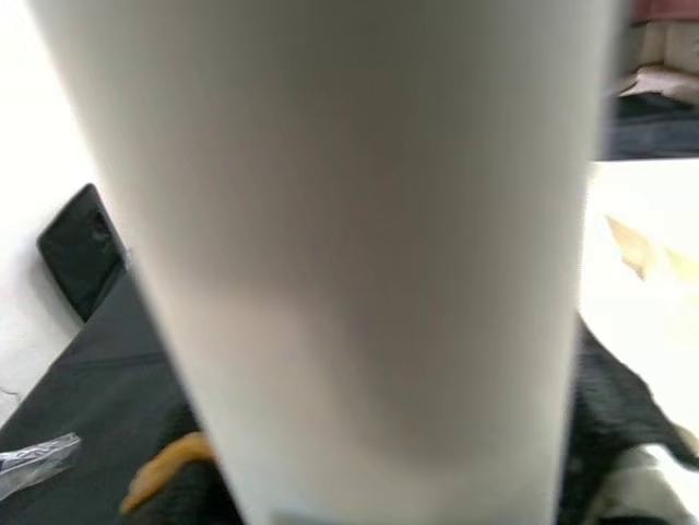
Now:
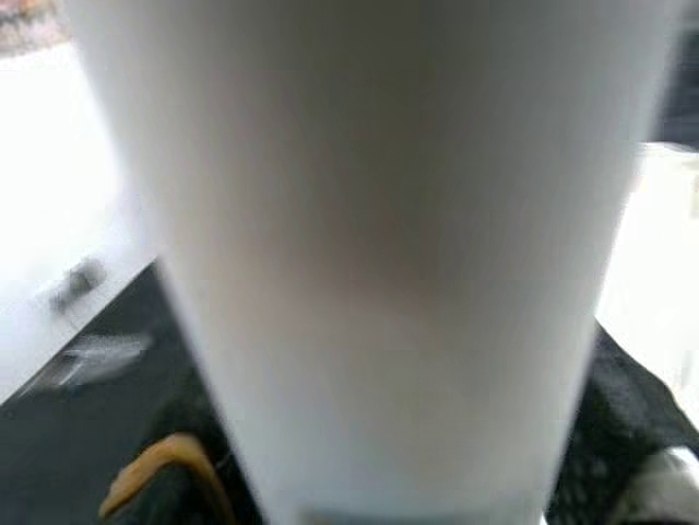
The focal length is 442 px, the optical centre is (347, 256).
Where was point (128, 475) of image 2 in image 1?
on the gripper
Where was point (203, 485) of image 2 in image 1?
on the gripper
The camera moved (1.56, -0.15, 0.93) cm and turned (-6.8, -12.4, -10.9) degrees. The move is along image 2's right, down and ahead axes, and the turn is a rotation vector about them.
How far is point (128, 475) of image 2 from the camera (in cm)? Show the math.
In image 1: it moves with the camera, so can't triangulate
Depth ≈ 5.7 cm
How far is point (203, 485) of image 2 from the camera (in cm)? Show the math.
In image 1: it moves with the camera, so can't triangulate
Depth ≈ 5.8 cm
